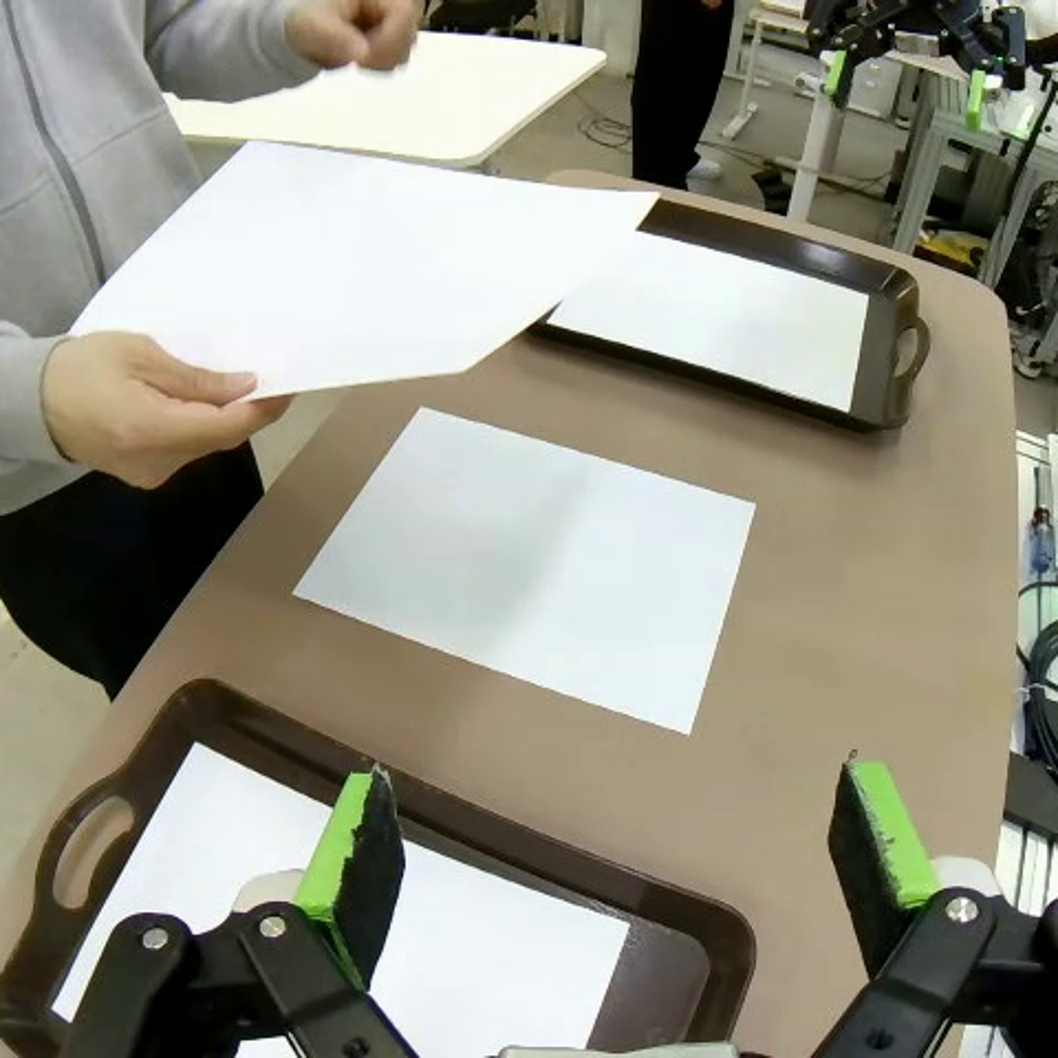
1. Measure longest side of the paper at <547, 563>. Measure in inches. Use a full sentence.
Based on the photo, the length of the paper at <547, 563> is estimated at 11.5 in.
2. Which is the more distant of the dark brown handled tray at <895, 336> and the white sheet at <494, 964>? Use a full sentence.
In this photo, of the dark brown handled tray at <895, 336> and the white sheet at <494, 964>, the more distant one is the dark brown handled tray.
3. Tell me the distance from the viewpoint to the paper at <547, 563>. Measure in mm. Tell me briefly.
The depth of the paper at <547, 563> is 579 mm.
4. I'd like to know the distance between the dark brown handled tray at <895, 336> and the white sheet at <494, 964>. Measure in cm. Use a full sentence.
A straight line from the dark brown handled tray at <895, 336> to the white sheet at <494, 964> would be 69.5 cm long.
